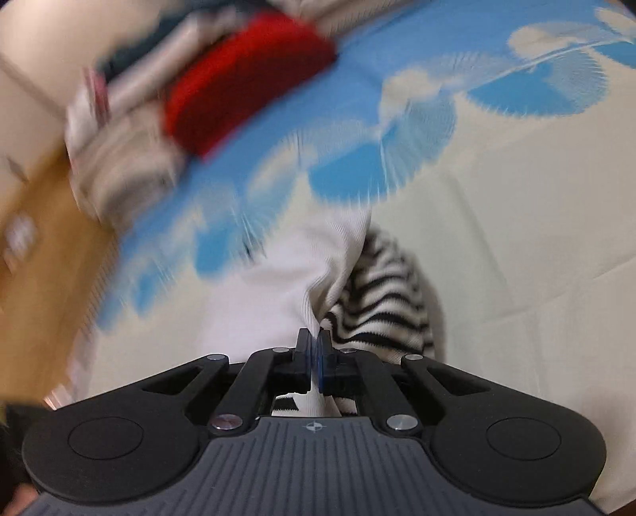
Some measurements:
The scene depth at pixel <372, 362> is 8.9 centimetres.
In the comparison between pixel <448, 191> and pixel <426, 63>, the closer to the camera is pixel <448, 191>.
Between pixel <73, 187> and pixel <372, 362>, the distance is 141.8 centimetres.
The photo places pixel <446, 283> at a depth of 24.9 centimetres.
